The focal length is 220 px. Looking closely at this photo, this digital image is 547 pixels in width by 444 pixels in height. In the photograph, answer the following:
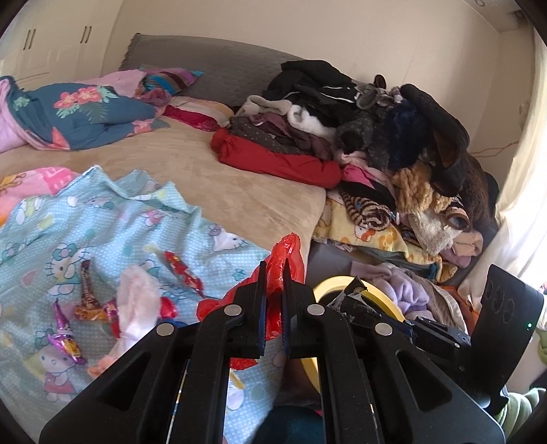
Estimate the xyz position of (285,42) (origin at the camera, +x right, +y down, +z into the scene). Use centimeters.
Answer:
(9.9, -135.7, 121.7)

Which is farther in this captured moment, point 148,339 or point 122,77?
point 122,77

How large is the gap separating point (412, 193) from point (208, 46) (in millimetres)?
1649

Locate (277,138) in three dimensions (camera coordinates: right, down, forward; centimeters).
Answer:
(1.9, -35.8, 87.9)

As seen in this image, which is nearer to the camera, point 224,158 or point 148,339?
point 148,339

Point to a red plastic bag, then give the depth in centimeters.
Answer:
[285, 254], 13.1 centimeters

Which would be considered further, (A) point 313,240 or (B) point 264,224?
(A) point 313,240

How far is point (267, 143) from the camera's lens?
80.6cm

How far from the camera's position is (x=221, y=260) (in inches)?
14.21

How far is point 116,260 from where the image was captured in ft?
0.916

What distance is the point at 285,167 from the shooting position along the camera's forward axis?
79.8 centimetres

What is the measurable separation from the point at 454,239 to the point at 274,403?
0.933m

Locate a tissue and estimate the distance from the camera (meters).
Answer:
[138, 303], 0.184 meters

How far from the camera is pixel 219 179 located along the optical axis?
0.648 metres

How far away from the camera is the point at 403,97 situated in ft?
2.378

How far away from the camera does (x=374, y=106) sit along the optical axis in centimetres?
81.7

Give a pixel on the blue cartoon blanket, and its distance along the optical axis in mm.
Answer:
(96, 222), 301 mm

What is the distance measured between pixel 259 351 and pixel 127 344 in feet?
0.634

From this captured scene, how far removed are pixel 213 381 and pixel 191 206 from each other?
0.452 meters

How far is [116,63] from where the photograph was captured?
1.462m
